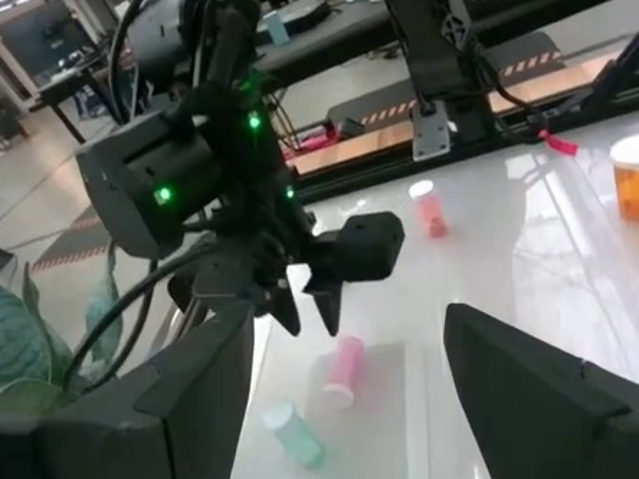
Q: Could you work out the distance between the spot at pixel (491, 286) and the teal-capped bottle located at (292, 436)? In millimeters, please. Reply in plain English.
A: The spot at pixel (491, 286) and the teal-capped bottle located at (292, 436) sit about 223 millimeters from each other.
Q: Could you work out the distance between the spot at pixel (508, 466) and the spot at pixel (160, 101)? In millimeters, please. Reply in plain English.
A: The spot at pixel (508, 466) and the spot at pixel (160, 101) sit about 275 millimeters from each other.
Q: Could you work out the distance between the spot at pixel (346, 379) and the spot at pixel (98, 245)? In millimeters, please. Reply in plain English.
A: The spot at pixel (346, 379) and the spot at pixel (98, 245) sit about 3084 millimeters from each other.
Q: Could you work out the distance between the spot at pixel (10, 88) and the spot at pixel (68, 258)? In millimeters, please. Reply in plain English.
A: The spot at pixel (10, 88) and the spot at pixel (68, 258) sit about 2595 millimeters from each other.
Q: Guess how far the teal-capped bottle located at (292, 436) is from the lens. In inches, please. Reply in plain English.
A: Seen from the camera, the teal-capped bottle located at (292, 436) lies at a depth of 13.5 inches.
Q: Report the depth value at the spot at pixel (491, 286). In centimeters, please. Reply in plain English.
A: Seen from the camera, the spot at pixel (491, 286) lies at a depth of 43.2 centimeters.
